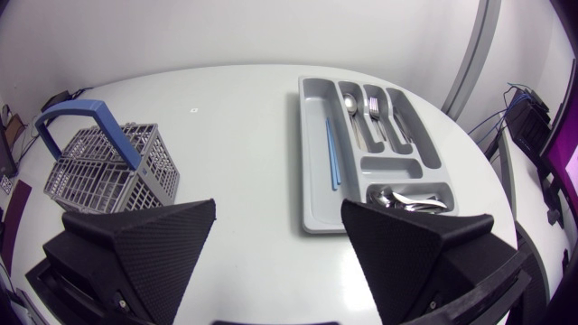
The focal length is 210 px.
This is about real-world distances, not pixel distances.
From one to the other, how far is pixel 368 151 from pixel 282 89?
28.0 cm

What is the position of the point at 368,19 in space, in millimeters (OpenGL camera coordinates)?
(285, 434, -525)

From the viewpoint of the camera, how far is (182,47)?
1.942ft

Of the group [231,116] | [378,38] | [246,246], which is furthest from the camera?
[378,38]

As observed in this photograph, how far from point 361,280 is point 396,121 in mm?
377

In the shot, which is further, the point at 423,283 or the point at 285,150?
the point at 285,150

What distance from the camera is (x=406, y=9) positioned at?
1.543ft

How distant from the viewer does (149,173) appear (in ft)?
0.726

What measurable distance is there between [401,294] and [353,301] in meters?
0.210

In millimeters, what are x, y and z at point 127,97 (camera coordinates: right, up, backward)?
(-513, 182, -532)

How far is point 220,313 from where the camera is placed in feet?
0.626

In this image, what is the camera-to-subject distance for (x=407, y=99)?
0.434 m

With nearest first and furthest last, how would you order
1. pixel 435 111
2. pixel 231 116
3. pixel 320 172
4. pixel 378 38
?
pixel 320 172, pixel 231 116, pixel 435 111, pixel 378 38

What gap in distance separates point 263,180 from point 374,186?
17.8cm

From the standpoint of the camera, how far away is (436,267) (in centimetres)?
4.0

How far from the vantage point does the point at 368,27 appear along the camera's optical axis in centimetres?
54.8

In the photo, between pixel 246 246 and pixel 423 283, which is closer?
pixel 423 283

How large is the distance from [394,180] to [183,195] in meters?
0.341

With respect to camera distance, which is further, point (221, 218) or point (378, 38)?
point (378, 38)

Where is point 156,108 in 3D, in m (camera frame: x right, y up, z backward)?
(-0.337, 0.118, -0.477)

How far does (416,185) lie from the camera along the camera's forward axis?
28.8 centimetres

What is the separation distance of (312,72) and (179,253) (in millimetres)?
629

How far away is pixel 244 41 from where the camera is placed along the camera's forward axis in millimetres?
597
